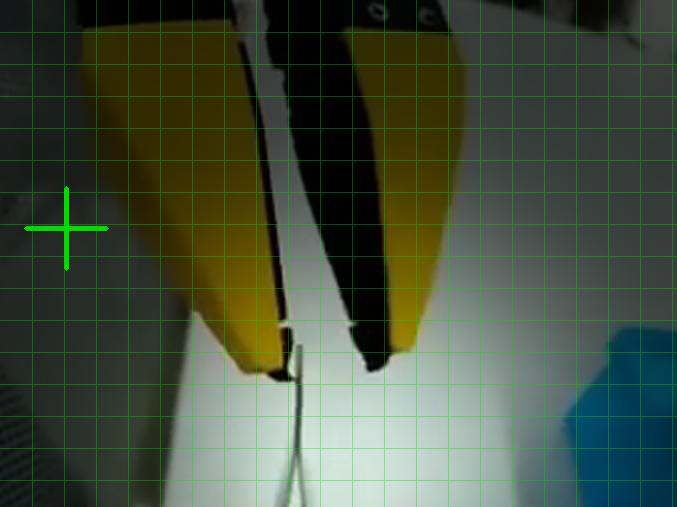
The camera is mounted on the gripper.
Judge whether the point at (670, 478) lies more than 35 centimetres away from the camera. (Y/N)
N.

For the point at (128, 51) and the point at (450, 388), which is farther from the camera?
The point at (450, 388).

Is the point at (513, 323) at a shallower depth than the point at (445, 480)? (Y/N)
N.

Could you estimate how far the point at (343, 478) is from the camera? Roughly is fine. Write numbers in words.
Eighteen centimetres.

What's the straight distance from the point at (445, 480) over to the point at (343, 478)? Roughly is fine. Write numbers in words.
Four centimetres.

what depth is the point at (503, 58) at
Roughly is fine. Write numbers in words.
Fifty-three centimetres.

